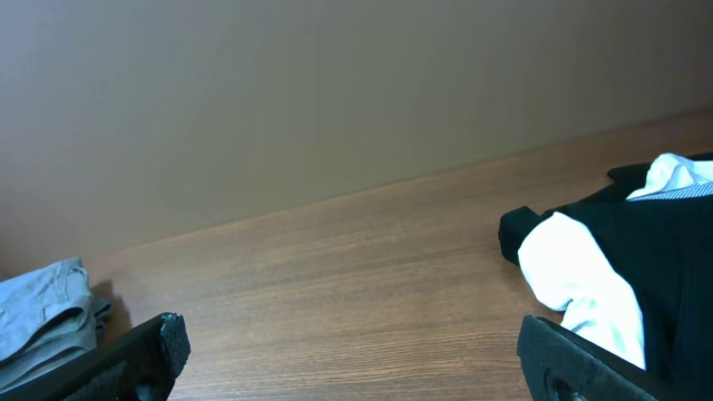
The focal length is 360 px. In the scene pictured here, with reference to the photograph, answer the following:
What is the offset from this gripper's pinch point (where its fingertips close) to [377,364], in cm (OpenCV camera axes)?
(2.1, 10.8, 21.6)

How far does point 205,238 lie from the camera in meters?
0.681

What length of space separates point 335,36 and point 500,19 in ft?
0.750

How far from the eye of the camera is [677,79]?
0.501 metres

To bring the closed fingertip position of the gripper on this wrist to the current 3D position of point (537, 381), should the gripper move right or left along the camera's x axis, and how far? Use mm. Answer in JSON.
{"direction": "right", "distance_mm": 45}

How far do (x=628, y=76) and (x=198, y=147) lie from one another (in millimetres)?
681

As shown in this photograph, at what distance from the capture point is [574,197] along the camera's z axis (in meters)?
0.434

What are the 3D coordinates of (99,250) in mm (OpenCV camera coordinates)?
(-560, 113, 791)

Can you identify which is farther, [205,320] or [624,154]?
[624,154]

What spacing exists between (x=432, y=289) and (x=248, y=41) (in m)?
0.437

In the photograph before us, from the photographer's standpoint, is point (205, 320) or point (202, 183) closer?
point (205, 320)

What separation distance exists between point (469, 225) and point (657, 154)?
26.1 centimetres

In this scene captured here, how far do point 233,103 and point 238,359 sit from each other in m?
0.397

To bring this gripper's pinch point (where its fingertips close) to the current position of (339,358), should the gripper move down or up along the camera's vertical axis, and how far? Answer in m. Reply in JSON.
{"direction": "down", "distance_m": 0.111}

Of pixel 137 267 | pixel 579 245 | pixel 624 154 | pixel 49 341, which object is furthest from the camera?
pixel 137 267

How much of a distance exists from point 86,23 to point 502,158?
682 mm

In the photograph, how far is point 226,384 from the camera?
34.4 cm

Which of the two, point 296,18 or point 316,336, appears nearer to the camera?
point 316,336

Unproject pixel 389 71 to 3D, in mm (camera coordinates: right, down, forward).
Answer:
(54, -190, 539)

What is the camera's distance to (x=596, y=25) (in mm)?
479

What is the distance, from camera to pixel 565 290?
0.289m

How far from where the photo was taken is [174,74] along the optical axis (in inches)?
22.60

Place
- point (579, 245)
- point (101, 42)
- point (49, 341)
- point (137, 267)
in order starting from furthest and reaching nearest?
point (137, 267)
point (101, 42)
point (49, 341)
point (579, 245)

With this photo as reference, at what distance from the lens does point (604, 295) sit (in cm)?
26.1

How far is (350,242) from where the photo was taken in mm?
505

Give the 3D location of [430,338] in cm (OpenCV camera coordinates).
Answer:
(6.8, 12.3, 31.9)

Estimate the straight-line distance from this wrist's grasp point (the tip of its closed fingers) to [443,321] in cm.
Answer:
26.2
